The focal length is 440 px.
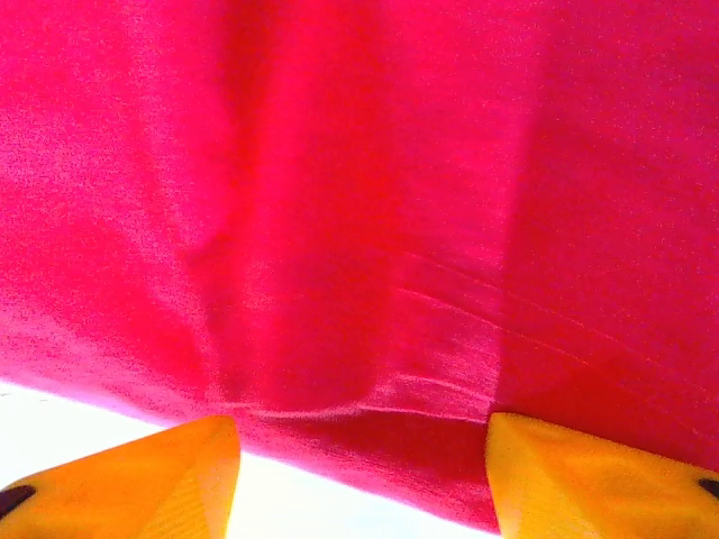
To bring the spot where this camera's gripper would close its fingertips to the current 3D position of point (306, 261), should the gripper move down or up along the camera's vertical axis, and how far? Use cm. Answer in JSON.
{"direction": "up", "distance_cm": 3.7}

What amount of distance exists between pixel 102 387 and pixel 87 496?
0.061 meters

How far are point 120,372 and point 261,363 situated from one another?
4.3cm

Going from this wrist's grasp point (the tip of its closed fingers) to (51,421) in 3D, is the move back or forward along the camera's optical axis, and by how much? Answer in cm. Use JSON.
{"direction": "forward", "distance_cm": 5.4}

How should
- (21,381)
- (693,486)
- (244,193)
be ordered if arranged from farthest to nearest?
(21,381)
(244,193)
(693,486)

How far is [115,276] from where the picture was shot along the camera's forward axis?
0.329ft

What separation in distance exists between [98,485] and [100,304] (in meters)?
0.048

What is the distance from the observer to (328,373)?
0.304 feet

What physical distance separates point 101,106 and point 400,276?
0.065m

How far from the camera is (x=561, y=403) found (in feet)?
0.274

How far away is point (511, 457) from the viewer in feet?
0.261

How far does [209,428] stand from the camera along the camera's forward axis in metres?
0.083

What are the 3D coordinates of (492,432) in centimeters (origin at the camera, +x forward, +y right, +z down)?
(8.9, 2.8, 3.3)

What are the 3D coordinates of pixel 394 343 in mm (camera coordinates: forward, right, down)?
(87, 8, 14)

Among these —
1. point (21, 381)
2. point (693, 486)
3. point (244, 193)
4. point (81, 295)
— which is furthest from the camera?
point (21, 381)

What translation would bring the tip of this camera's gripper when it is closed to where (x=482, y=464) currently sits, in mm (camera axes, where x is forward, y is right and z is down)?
(4, 27, 8)

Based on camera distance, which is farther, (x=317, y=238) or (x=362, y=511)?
(x=362, y=511)

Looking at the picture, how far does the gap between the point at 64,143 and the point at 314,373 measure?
0.226ft

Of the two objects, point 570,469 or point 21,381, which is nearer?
point 570,469

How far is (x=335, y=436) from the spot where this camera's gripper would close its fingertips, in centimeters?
1.3

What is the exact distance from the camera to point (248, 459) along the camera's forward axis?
0.131 metres

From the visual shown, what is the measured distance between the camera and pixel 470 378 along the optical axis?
0.086m

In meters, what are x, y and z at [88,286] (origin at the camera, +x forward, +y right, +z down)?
(0.103, -0.062, 0.004)

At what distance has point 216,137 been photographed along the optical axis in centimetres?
7.8

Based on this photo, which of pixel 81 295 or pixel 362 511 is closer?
pixel 81 295

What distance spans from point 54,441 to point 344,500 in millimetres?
104

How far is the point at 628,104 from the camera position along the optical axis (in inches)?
2.39
